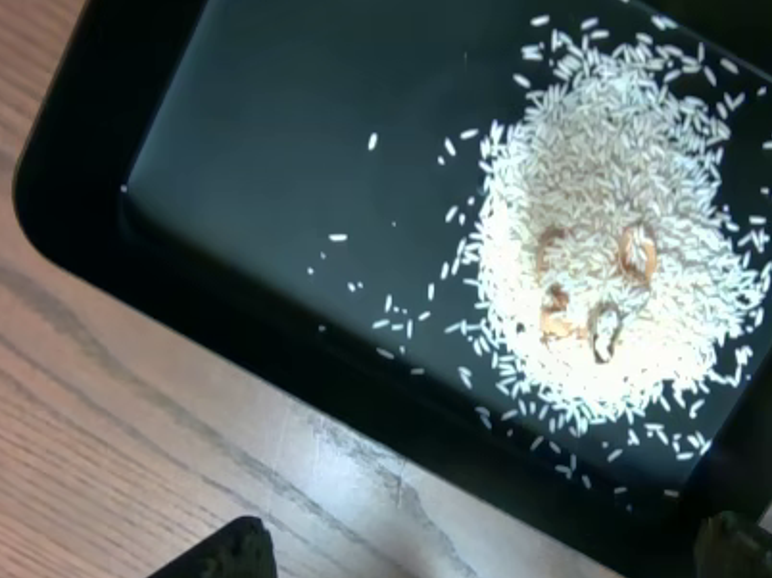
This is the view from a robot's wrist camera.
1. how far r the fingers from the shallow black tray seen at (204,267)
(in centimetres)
19.4 cm
